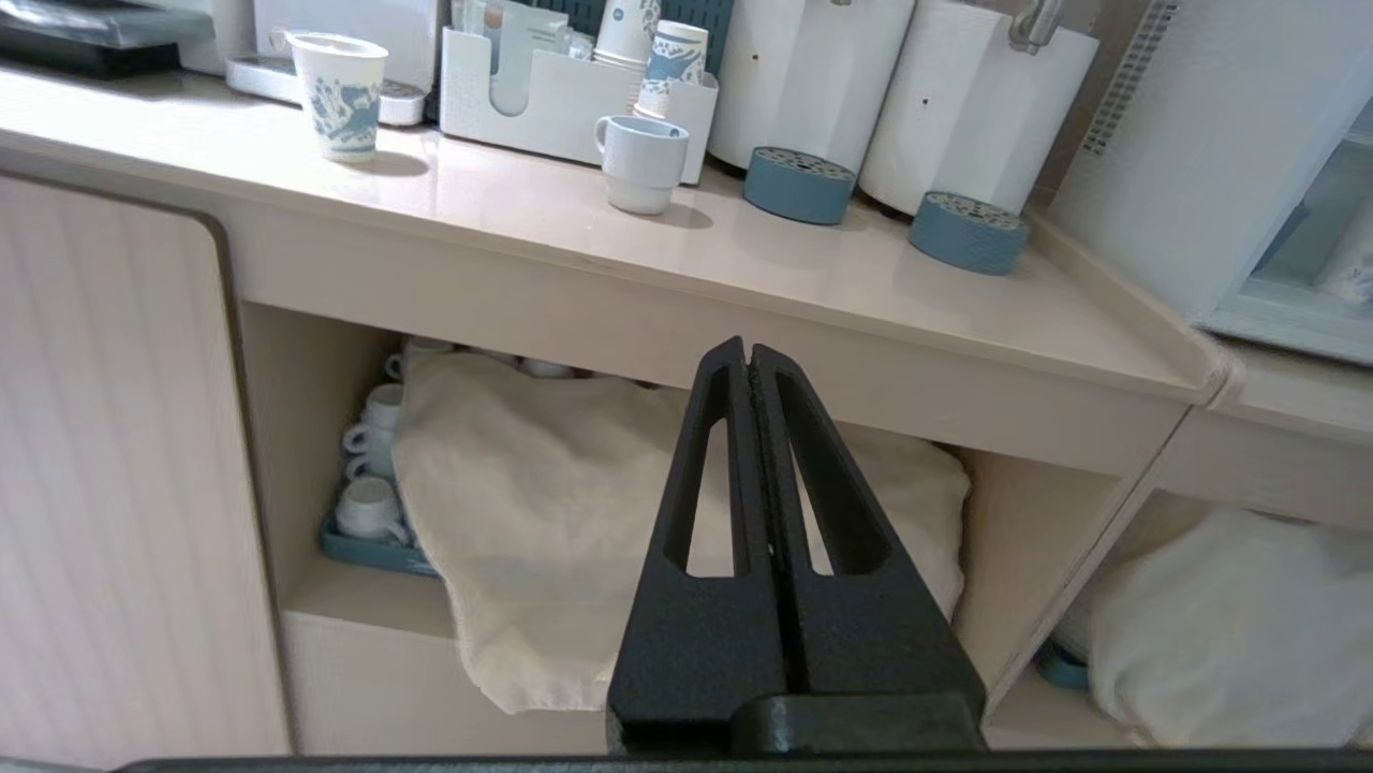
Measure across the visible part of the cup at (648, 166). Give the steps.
True span ≈ 7.3 cm
Edges: (603, 160), (683, 171)
Apparent span = √((683 - 603)² + (171 - 160)²) = 81 px
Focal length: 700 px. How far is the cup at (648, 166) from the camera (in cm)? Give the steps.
Distance = focal length × true span / apparent span = 700 × 7.3 / 81 = 63.1 cm
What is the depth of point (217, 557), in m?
0.717
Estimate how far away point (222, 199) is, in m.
0.533
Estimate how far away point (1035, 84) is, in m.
0.746
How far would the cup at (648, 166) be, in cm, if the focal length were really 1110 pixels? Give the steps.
Distance = focal length × true span / apparent span = 1110 × 7.3 / 81 = 100.0 cm
